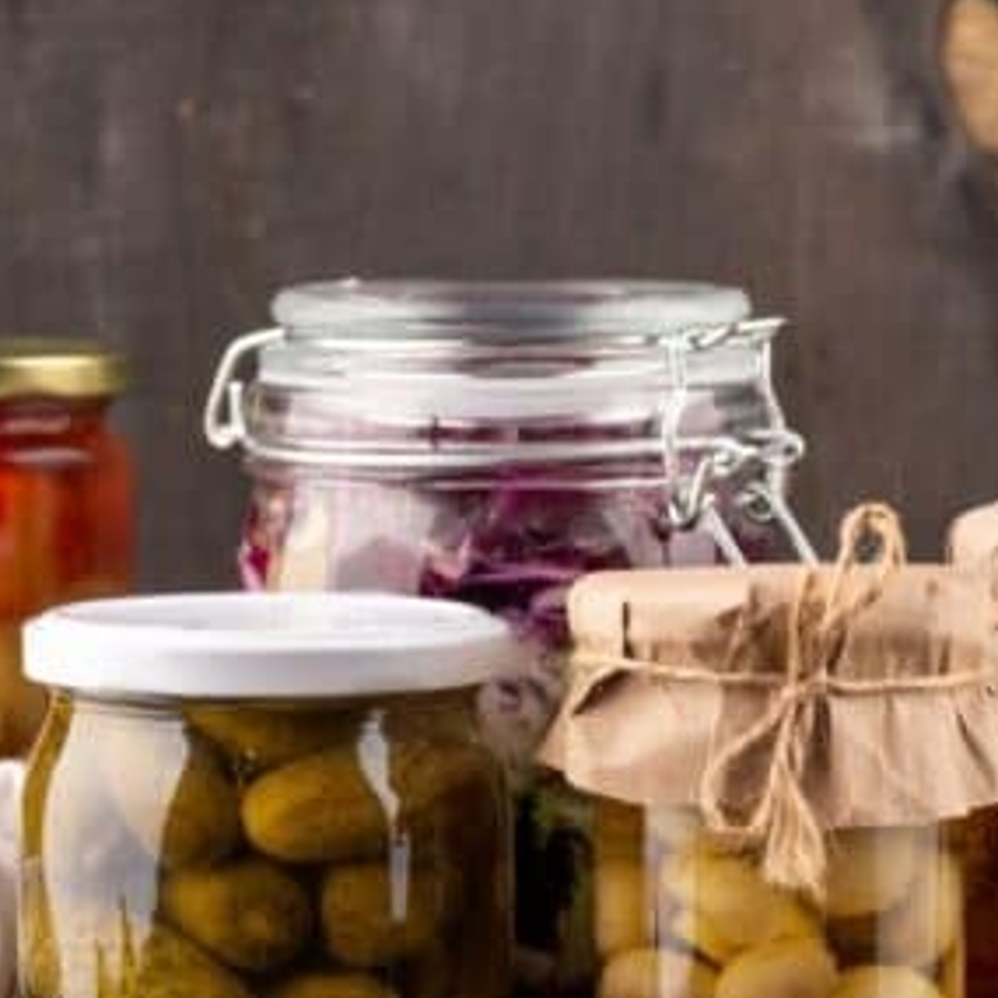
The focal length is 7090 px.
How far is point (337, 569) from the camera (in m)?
1.467
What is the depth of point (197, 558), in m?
1.860
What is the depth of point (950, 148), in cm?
184.4
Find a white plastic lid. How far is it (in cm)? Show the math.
Pixel: (264, 646)
Opposite edges: (26, 646), (509, 646)
Size in the image = 509 - 26 = 483 px
True size ≈ 9.3 cm
Depth = focal length * true size / size in the image = 7090 * 9.3 / 483 = 136.5 cm
